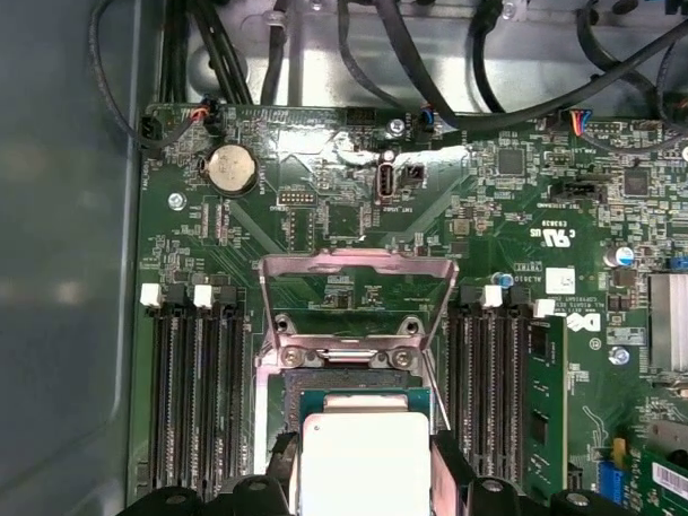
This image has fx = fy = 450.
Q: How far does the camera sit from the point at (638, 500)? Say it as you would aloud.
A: seven inches
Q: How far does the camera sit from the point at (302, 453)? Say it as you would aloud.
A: six inches
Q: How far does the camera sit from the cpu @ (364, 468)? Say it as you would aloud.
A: six inches
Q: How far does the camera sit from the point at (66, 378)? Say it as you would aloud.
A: six inches
